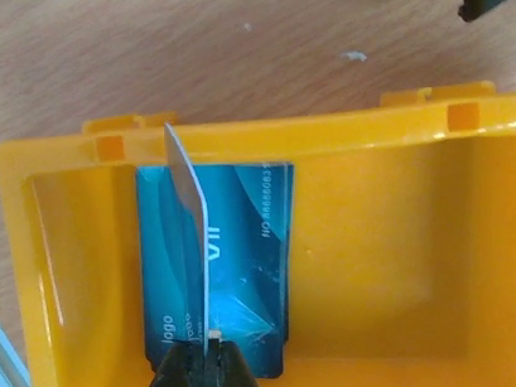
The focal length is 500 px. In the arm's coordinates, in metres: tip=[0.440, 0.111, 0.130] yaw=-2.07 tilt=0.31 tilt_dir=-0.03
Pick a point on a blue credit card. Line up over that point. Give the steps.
Blue credit card: at (247, 197)
Going straight down, the gripper lands at: (241, 240)
Gap right in the image ≈ 0.002 m
Gap up in the image ≈ 0.016 m
Image right, in the arm's axes = (cos(yaw), sin(yaw)) = (cos(-2.07), sin(-2.07)) = (-0.479, -0.878)
Image up, in the arm's axes = (-sin(yaw), cos(yaw)) = (0.878, -0.479)
Move = gap right * image right + gap up * image up = 0.002 * (-0.479, -0.878) + 0.016 * (0.878, -0.479) = (0.013, -0.009) m
Goal = tip + move = (0.440, 0.111) + (0.013, -0.009) = (0.453, 0.102) m
Length of the move = sqrt(0.013^2 + (-0.009)^2) = 0.016 m
Already lined up (within 0.02 m)? 0.016 < 0.02, so yes
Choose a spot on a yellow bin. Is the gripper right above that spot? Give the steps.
Yellow bin: at (427, 385)
Going straight down, the gripper lands at: (241, 240)
Gap right in the image ≈ 0.072 m
Gap up in the image ≈ -0.057 m
Image right, in the arm's axes = (cos(yaw), sin(yaw)) = (cos(-2.07), sin(-2.07)) = (-0.479, -0.878)
Image up, in the arm's axes = (-sin(yaw), cos(yaw)) = (0.878, -0.479)
Move = gap right * image right + gap up * image up = 0.072 * (-0.479, -0.878) + (-0.057) * (0.878, -0.479) = (-0.085, -0.036) m
Goal = tip + move = (0.440, 0.111) + (-0.085, -0.036) = (0.355, 0.075) m
Length of the move = sqrt((-0.085)^2 + (-0.036)^2) = 0.092 m
Lined up (within 0.02 m)? 0.092 >= 0.02, so no
